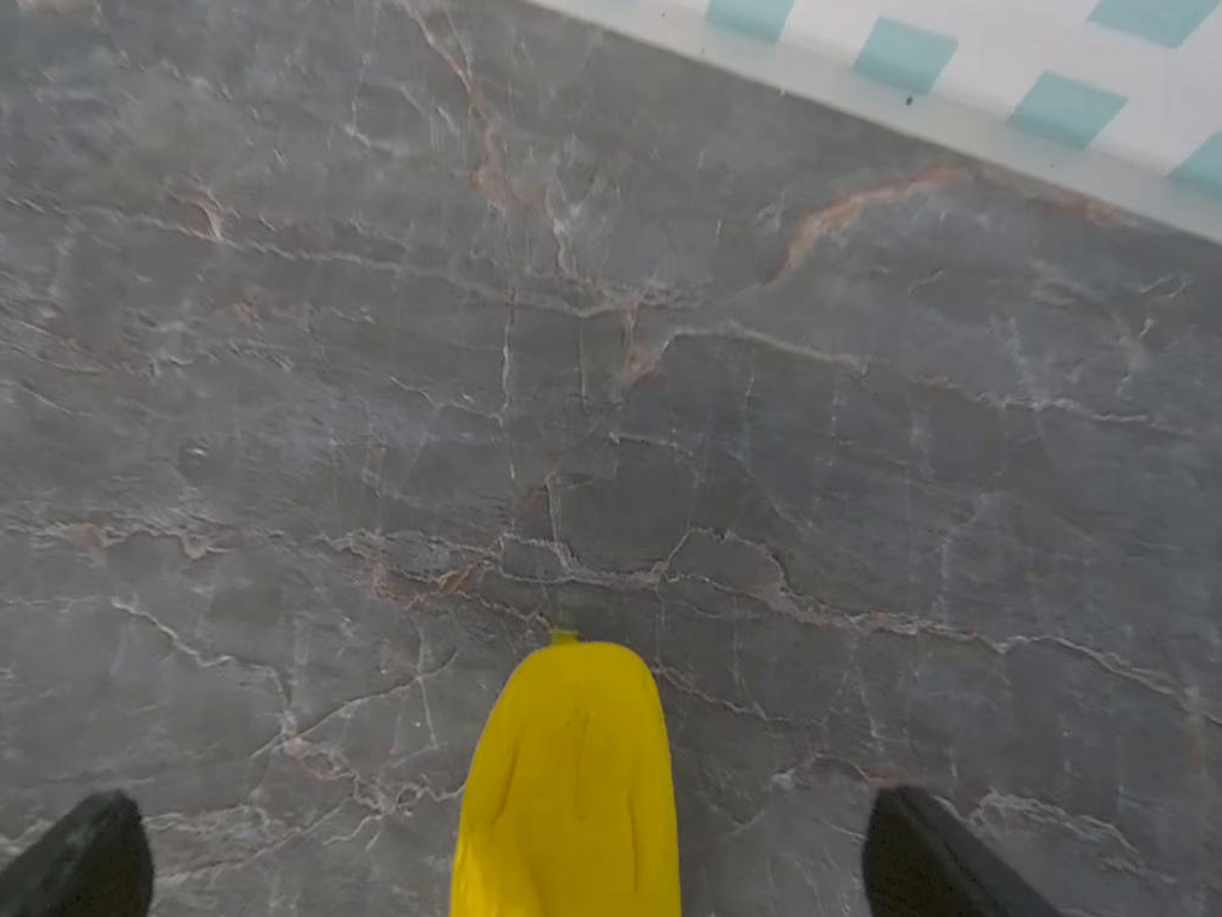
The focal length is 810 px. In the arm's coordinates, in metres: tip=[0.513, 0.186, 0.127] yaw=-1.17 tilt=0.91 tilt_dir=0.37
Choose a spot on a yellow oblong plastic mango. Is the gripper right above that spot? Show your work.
Yellow oblong plastic mango: at (567, 904)
Spot straight below the gripper: (482, 828)
Error right in the image: about 0.016 m
Error up in the image: about -0.012 m
Image right, in the arm's axes = (cos(yaw), sin(yaw)) = (cos(-1.17), sin(-1.17)) = (0.390, -0.921)
Image up, in the arm's axes = (-sin(yaw), cos(yaw)) = (0.921, 0.390)
Move = error right * image right + error up * image up = 0.016 * (0.390, -0.921) + (-0.012) * (0.921, 0.390) = (-0.005, -0.019) m
Target = tip + move = (0.513, 0.186) + (-0.005, -0.019) = (0.508, 0.167) m
Distance to move = sqrt((-0.005)^2 + (-0.019)^2) = 0.01965 m
Lined up (within 0.02 m)? 0.01965 < 0.02, so yes
